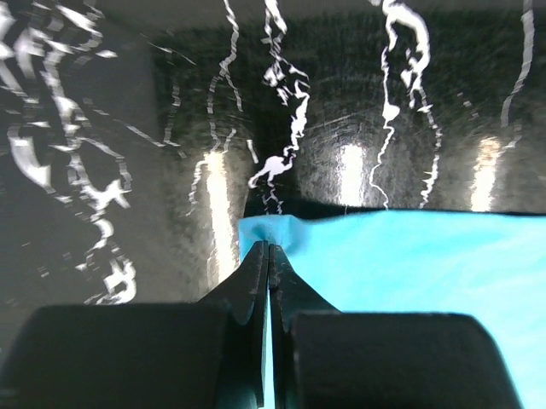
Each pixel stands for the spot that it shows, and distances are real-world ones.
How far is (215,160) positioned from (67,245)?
0.093m

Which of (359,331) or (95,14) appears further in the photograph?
(95,14)

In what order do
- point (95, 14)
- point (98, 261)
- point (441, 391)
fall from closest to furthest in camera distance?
point (441, 391), point (95, 14), point (98, 261)

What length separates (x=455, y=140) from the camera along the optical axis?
0.490 ft

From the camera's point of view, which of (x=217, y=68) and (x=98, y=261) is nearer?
(x=217, y=68)

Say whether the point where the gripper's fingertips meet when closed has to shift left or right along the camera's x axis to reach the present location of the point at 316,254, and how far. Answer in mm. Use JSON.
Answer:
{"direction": "right", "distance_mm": 23}

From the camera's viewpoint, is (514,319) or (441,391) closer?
(441,391)

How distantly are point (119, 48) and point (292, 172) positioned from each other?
0.300ft

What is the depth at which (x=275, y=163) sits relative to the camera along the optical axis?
155mm

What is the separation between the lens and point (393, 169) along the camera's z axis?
0.507 feet

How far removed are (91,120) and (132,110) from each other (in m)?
0.020

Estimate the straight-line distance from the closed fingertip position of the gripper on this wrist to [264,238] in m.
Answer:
0.020

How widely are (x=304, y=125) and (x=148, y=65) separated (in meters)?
0.072

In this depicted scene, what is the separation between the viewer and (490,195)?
0.518 ft

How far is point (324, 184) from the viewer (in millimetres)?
158

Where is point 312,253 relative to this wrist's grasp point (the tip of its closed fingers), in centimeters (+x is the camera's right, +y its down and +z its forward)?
(2.2, 0.4, 2.2)

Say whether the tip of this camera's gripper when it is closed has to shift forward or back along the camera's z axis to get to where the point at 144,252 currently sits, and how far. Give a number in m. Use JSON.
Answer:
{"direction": "forward", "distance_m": 0.024}

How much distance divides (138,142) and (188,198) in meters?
0.035

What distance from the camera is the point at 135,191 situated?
162 millimetres

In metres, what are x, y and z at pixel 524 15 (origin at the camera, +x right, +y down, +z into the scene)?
(0.100, -0.077, 0.132)

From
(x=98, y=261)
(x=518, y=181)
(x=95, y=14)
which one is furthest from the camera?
(x=98, y=261)

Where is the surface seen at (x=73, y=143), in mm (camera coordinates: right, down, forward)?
(-94, -30, 154)

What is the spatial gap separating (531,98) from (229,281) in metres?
0.149

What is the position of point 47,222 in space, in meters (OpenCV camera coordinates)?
(-0.116, 0.008, 0.169)

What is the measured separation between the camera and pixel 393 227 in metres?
0.165

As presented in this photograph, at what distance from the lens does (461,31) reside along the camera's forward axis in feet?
0.440

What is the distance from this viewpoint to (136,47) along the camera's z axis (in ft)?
0.456
